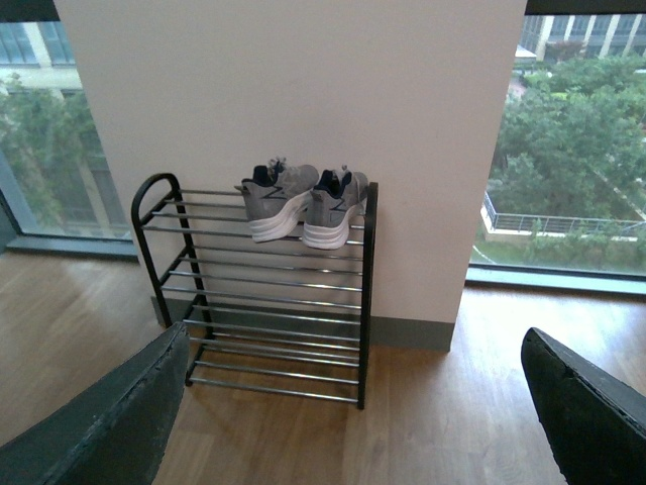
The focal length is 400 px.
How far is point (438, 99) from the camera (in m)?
0.700
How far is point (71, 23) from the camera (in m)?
0.724
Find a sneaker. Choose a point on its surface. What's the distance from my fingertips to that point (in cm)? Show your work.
Where the fingertips would meet: at (354, 337), depth: about 10.0 cm
Sneaker: at (339, 192), depth: about 70.4 cm
Forward = object depth - fingertip depth = 70.4 - 10.0 = 60.4 cm
Right of the fingertips: about 2.1 cm
Down from the fingertips: about -11.8 cm
Distance = sqrt(forward^2 + right^2 + down^2) = sqrt(60.4^2 + 2.1^2 + (-11.8)^2) = 61.6 cm
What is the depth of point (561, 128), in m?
1.050
